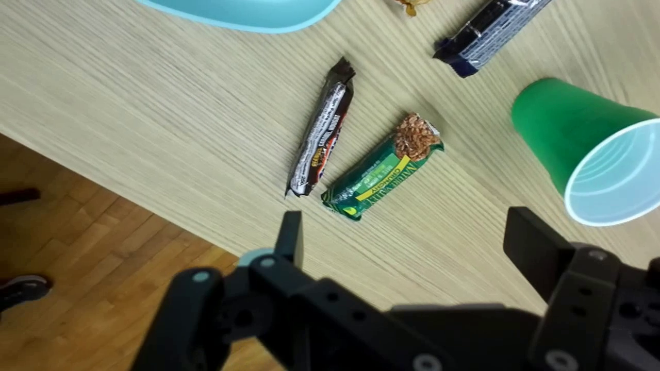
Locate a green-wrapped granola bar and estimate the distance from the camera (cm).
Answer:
[378,177], 35.7 cm

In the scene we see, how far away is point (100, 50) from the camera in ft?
0.976

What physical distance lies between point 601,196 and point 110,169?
438mm

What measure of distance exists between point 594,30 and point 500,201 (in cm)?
18.4

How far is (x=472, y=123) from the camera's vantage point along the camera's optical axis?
36.0 centimetres

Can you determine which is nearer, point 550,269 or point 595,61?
point 550,269

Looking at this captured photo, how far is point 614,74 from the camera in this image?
0.341 m

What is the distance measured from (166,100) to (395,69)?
0.647 ft

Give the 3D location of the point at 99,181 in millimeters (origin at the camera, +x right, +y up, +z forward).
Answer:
(-225, 4, 366)

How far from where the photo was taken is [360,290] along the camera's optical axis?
49.1 cm

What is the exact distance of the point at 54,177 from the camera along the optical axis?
1.170m

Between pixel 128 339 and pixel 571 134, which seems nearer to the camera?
pixel 571 134

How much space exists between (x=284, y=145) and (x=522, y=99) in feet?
0.726

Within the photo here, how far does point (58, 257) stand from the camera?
1.363 meters

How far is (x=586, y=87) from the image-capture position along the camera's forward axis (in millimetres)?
347

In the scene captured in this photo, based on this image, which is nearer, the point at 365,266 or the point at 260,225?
the point at 260,225

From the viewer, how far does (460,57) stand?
0.309 meters

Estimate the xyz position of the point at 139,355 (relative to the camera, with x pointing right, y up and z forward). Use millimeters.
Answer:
(-42, -37, 82)

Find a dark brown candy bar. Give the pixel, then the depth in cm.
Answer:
(321, 137), 32.4 cm
